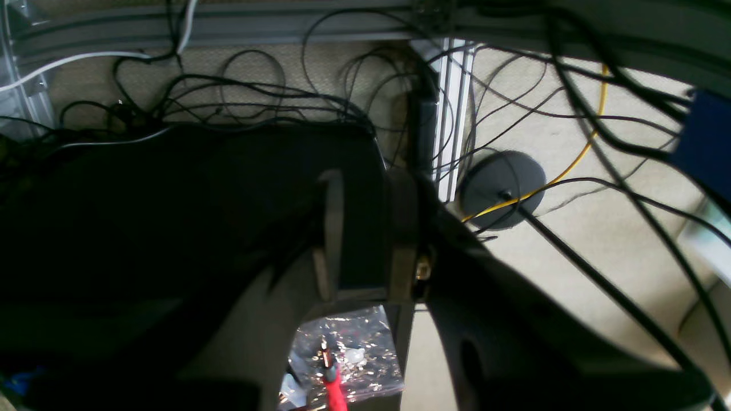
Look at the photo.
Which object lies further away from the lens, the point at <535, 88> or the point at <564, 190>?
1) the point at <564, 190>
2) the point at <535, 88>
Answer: 1)
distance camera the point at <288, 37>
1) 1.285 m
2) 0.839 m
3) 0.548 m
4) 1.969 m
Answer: 3)
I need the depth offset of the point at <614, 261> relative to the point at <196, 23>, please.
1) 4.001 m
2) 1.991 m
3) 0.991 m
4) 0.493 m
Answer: 4)
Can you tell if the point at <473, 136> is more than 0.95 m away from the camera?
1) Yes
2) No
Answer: 2)
